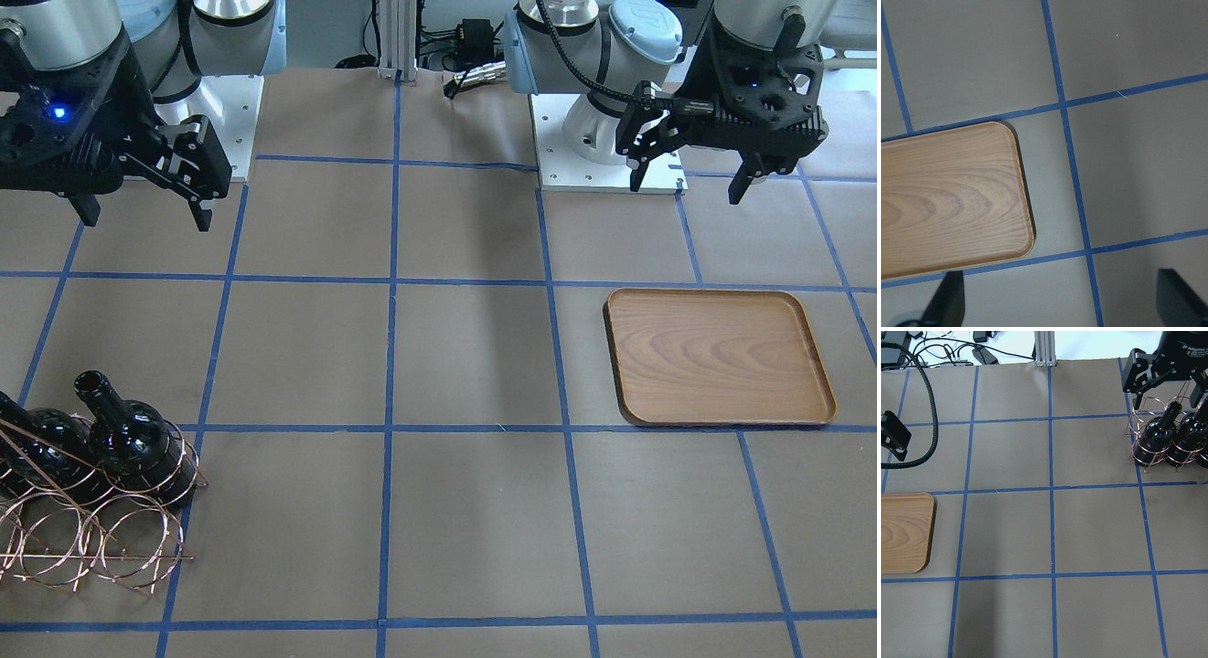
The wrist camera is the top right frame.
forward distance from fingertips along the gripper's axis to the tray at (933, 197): 13.8 in
